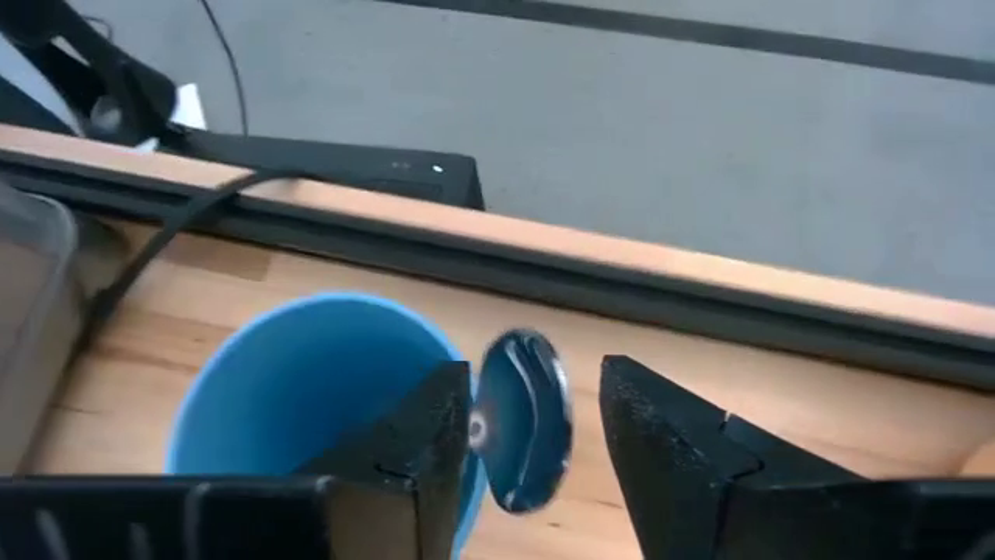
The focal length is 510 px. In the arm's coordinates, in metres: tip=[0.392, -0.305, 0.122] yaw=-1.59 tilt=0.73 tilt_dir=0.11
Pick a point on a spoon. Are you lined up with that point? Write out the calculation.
Spoon: at (521, 417)
Where the gripper would land, going straight down: (544, 388)
Error right in the image ~ -0.006 m
Error up in the image ~ -0.007 m
Image right, in the arm's axes = (cos(yaw), sin(yaw)) = (cos(-1.59), sin(-1.59)) = (-0.019, -1.000)
Image up, in the arm's axes = (-sin(yaw), cos(yaw)) = (1.000, -0.019)
Move = error right * image right + error up * image up = -0.006 * (-0.019, -1.000) + (-0.007) * (1.000, -0.019) = (-0.007, 0.006) m
Goal = tip + move = (0.392, -0.305) + (-0.007, 0.006) = (0.385, -0.299) m
Distance to move = sqrt((-0.007)**2 + 0.006**2) = 0.009 m
Lined up (within 0.02 m)? 0.009 < 0.02, so yes
